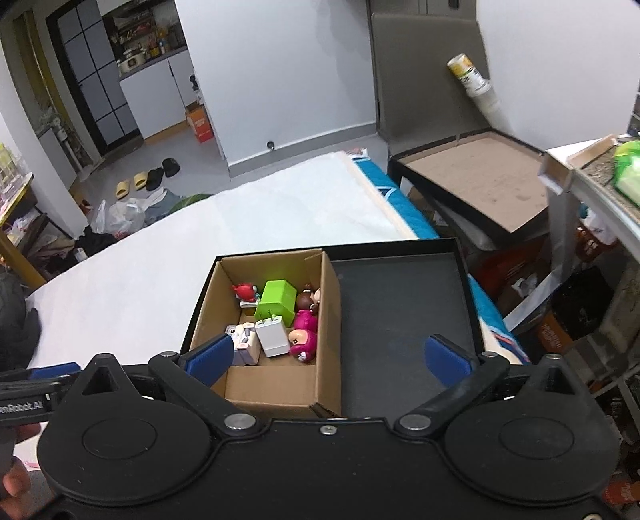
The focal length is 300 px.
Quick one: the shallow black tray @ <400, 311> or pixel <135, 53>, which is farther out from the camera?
pixel <135, 53>

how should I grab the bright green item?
Come straight down from above and grip it gently by opposite sides, keeping clear of the items packed around it.

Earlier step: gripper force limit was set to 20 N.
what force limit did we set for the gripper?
The gripper force limit was set to 20 N.

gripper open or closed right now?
open

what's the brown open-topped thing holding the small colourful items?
a cardboard box

